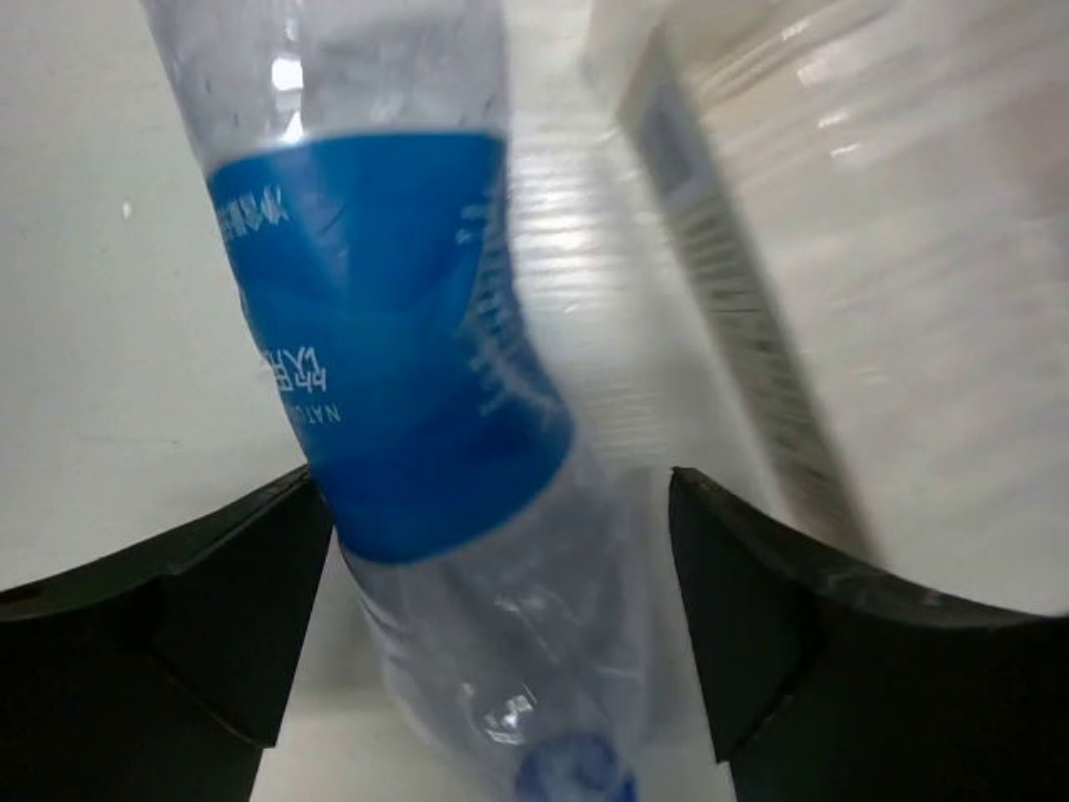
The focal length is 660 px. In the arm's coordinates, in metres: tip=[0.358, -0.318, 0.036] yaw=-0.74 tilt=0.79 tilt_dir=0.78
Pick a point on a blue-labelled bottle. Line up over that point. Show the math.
Blue-labelled bottle: at (391, 335)
Going straight down, the gripper lands at: (498, 481)
Error right in the image: about -0.015 m
Error up in the image: about 0.033 m
Image right, in the arm's axes = (cos(yaw), sin(yaw)) = (cos(-0.74), sin(-0.74)) = (0.738, -0.674)
Image up, in the arm's axes = (-sin(yaw), cos(yaw)) = (0.674, 0.738)
Move = error right * image right + error up * image up = -0.015 * (0.738, -0.674) + 0.033 * (0.674, 0.738) = (0.011, 0.034) m
New position = tip + move = (0.358, -0.318) + (0.011, 0.034) = (0.369, -0.284) m
Distance to move = sqrt(0.011^2 + 0.034^2) = 0.036 m
Already lined up (within 0.02 m)? 0.036 >= 0.02, so no
